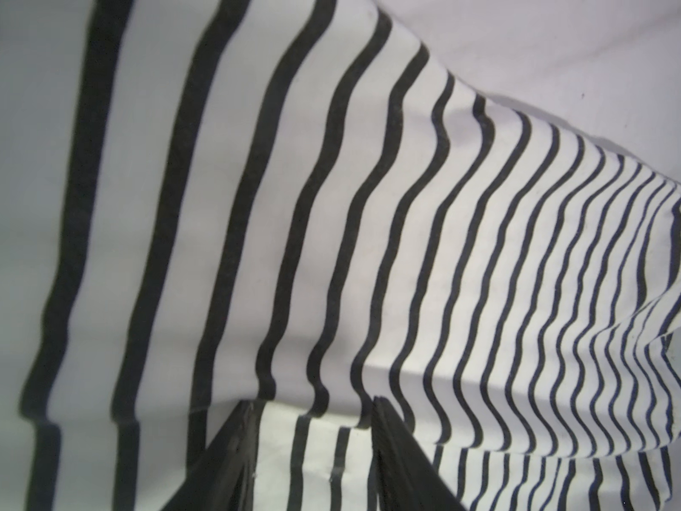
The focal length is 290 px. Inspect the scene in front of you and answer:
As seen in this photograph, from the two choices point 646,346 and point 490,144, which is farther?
point 646,346

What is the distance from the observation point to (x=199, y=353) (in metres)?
0.09

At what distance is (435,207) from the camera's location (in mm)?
113

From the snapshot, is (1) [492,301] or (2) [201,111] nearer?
(2) [201,111]

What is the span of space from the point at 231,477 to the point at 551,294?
16.1 centimetres

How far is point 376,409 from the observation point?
90mm

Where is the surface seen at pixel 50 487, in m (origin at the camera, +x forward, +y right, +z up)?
(0.074, -0.081, -0.060)

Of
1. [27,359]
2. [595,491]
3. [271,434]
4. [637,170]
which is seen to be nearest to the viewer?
[27,359]

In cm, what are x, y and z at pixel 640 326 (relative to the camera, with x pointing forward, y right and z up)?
(20.0, 18.9, -4.2)

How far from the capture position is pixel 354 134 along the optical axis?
0.09 m

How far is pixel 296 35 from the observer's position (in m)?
0.08

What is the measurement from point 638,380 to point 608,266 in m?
0.10

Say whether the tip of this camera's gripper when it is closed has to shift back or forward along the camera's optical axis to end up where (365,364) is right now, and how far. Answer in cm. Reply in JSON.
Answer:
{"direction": "forward", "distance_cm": 2.1}

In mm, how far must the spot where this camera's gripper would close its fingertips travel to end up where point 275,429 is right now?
18

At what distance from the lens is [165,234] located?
76 millimetres

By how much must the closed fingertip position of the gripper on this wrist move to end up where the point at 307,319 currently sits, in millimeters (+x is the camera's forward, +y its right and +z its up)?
(7, -3, 28)

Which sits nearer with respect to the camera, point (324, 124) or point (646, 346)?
point (324, 124)

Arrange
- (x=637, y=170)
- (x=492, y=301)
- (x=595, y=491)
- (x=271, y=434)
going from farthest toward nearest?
(x=595, y=491), (x=637, y=170), (x=492, y=301), (x=271, y=434)

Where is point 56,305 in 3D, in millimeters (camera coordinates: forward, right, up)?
(67, -72, -12)

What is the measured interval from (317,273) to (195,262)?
0.04 meters

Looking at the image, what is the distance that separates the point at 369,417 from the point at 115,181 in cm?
11.4

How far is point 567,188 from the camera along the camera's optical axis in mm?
142

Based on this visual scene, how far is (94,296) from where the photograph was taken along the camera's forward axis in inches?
2.77

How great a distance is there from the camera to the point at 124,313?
0.244 feet

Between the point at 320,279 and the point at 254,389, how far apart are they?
1.61 inches

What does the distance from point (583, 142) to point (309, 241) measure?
133mm

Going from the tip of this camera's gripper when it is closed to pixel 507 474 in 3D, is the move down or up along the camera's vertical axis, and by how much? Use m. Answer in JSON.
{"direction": "down", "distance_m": 0.062}
